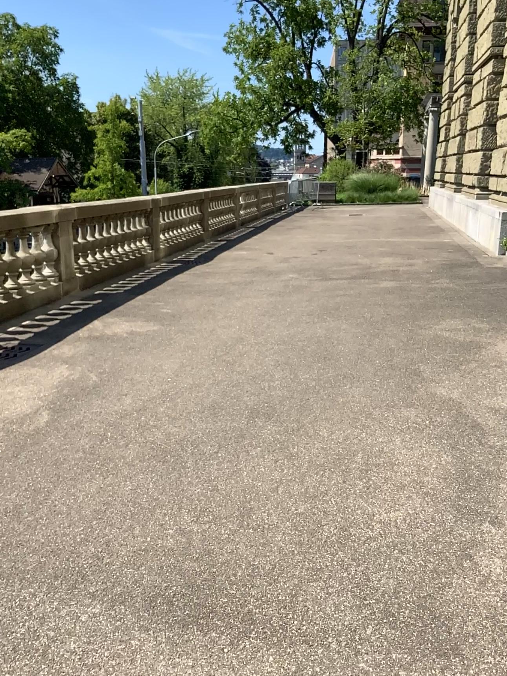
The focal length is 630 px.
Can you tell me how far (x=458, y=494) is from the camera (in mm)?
2924

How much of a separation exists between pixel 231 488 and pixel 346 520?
59 cm

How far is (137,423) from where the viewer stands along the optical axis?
3.76 metres

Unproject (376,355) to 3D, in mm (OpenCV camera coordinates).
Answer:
(961, 141, 4919)

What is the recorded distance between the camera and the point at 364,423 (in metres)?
3.72

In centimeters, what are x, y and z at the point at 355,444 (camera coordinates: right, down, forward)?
(56, 58, 346)

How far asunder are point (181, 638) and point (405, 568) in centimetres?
89

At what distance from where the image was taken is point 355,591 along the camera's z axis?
2306 millimetres

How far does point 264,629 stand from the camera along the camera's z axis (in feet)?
6.99

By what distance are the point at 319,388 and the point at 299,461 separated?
1084 mm

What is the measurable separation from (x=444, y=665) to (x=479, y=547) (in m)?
0.68

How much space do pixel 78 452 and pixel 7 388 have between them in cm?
142

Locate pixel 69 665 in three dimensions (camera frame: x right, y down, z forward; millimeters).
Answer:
(-569, 1015, 1993)

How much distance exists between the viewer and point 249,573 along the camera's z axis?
2417 mm

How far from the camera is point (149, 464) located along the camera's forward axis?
325cm

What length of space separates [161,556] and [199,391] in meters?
1.83

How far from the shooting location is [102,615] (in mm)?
2213

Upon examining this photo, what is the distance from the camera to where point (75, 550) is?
8.43ft
